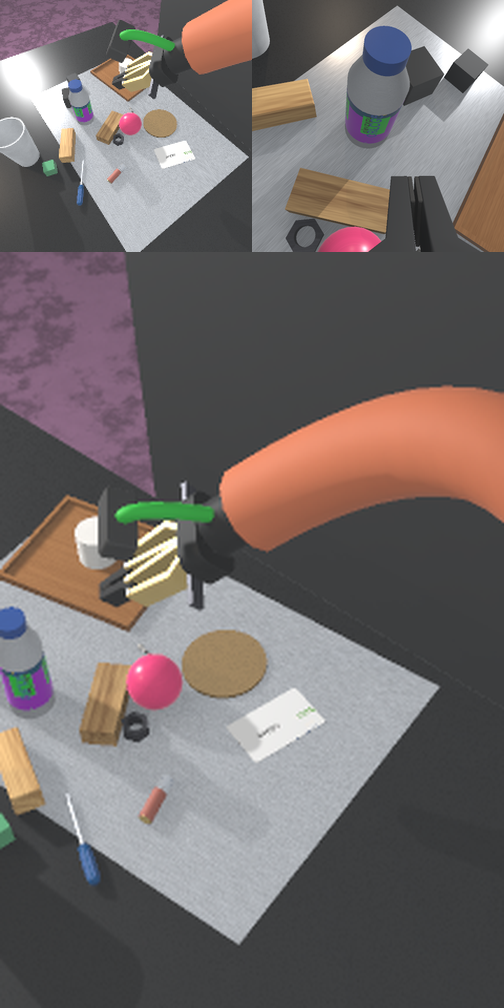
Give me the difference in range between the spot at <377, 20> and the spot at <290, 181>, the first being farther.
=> About 99 mm.
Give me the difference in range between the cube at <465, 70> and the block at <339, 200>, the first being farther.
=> About 67 mm.
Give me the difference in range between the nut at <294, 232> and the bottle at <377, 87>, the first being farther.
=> About 40 mm.
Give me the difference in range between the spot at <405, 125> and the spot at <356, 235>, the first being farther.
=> About 94 mm.
